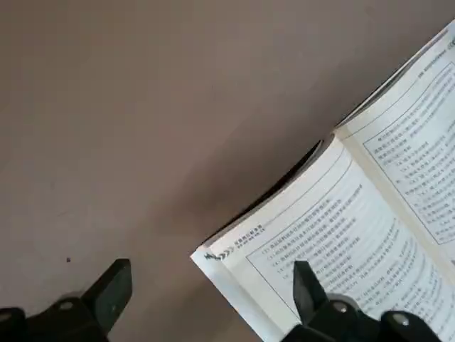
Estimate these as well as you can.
Measured left/right from the fingertips, the book at pixel (355, 214) sits 4.2 inches right.
Along the gripper's pointing direction, the book at pixel (355, 214) lies ahead of the fingertips by 2.4 inches.
